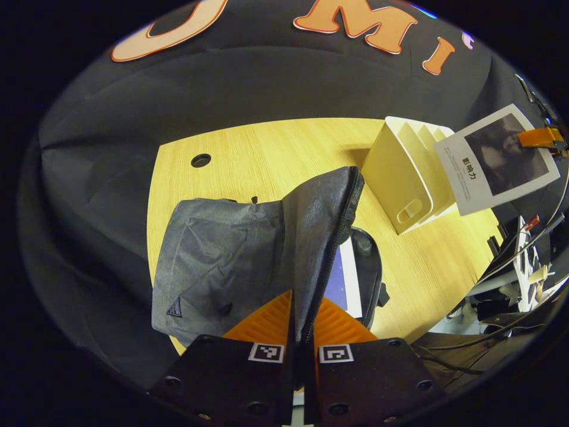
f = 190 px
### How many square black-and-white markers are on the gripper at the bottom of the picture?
Two

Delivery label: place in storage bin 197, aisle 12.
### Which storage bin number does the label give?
Bin 197

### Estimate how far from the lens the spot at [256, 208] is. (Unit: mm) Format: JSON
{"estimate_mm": 366}

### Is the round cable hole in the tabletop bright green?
No, the round hole in the tabletop is black.

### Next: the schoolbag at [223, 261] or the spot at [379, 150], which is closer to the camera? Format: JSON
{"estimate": "schoolbag at [223, 261]"}

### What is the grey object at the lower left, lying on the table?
A grey bag

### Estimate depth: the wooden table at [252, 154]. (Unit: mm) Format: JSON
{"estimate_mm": 486}

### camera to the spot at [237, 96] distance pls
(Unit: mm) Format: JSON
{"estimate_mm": 428}

